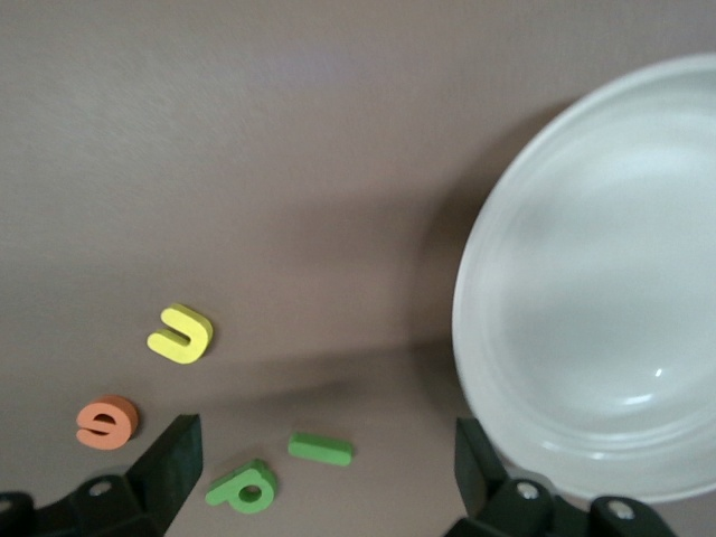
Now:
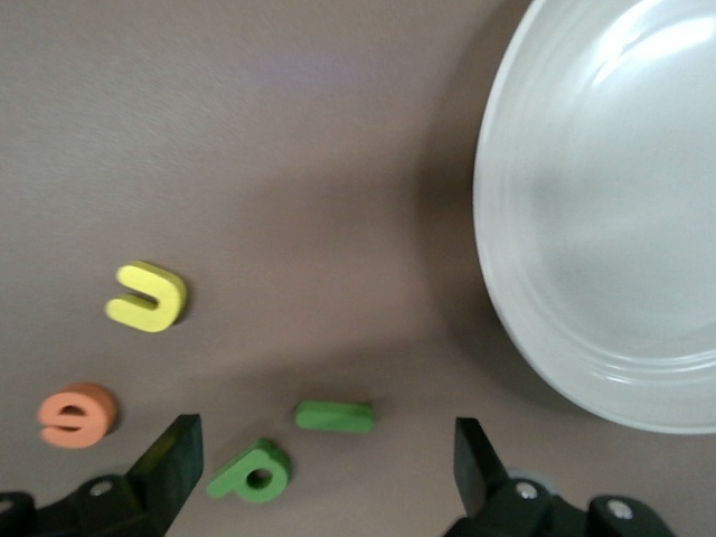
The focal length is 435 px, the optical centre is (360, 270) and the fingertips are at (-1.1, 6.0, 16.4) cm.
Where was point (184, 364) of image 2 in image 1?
[201, 390]
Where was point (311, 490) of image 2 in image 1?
[293, 509]
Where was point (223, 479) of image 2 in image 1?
[219, 490]
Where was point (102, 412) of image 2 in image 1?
[127, 422]
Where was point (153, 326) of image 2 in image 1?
[183, 358]
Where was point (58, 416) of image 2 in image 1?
[92, 421]
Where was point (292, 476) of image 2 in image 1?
[278, 494]
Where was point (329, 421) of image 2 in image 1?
[314, 452]
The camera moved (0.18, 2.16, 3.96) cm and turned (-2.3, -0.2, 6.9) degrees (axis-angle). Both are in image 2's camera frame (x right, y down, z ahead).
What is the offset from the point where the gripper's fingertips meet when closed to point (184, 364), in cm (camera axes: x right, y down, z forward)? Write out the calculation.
In image 1: (201, 390)
Lens distortion: small
Corrected for the turn = (201, 390) rotated by (2.3, 0.2, -6.9) degrees = (219, 389)
Parallax in x = 219 - 184 = 35 px
Pixels from centre = 219 - 360 = -141 px
Depth = (focal length * move right - pixels from centre * move ahead) / parallax = (435 * 0.18 - (-141) * 3.96) / 35 = (78.3 - (-558.36)) / 35 = 636.66 / 35 = 18.2 cm
Right of the camera: about -7.5 cm
Down from the camera: about 4.0 cm
From the fingertips = (right, down, depth) - fingertips = (-7.5, 4.0, 18.2) - (-1.1, 6.0, 16.4) = (-6.4, -2.0, 1.8) cm
Between the fingers? no
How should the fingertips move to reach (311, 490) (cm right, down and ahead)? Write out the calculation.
In image 1: (293, 509)
Lens distortion: small
Corrected for the turn = (293, 509) rotated by (2.3, 0.2, -6.9) degrees = (323, 493)
Parallax in x = 323 - 311 = 12 px
Pixels from centre = 323 - 360 = -37 px
Depth = (focal length * move right - pixels from centre * move ahead) / parallax = (435 * 0.18 - (-37) * 3.96) / 12 = (78.3 - (-146.52)) / 12 = 224.82 / 12 = 18.7 cm
Right of the camera = (x - centre x) * depth / focal length = (311 - 360) * 18.7 / 435 = -2.1 cm
Down from the camera = (y - centre y) * depth / focal length = (490 - 270) * 18.7 / 435 = 9.5 cm
From the fingertips = (right, down, depth) - fingertips = (-2.1, 9.5, 18.7) - (-1.1, 6.0, 16.4) = (-1.0, 3.5, 2.3) cm
Between the fingers? no
